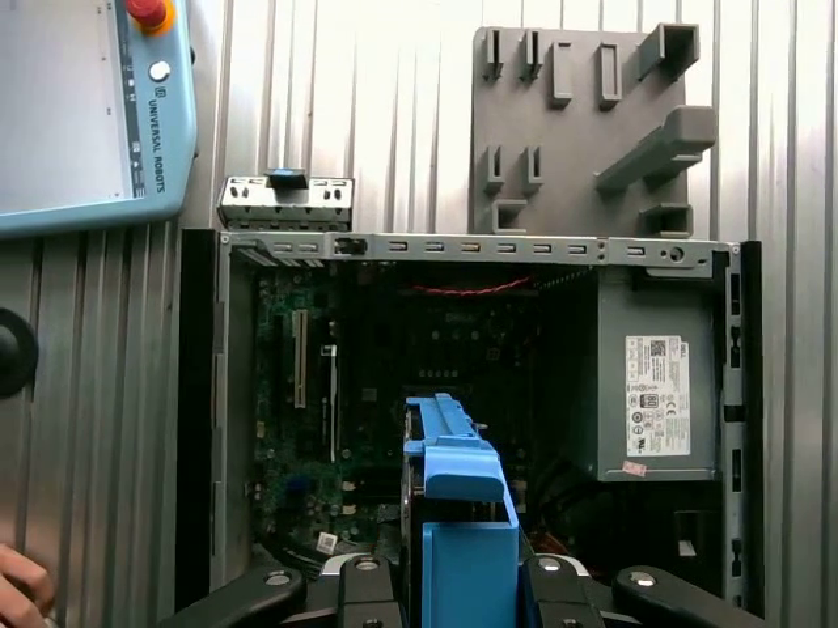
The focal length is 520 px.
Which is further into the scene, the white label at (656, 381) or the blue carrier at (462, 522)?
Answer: The white label
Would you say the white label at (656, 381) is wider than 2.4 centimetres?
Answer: Yes
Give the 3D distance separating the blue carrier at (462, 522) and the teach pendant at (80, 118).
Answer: 49.7 centimetres
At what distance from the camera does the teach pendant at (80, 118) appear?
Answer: 44.1 centimetres
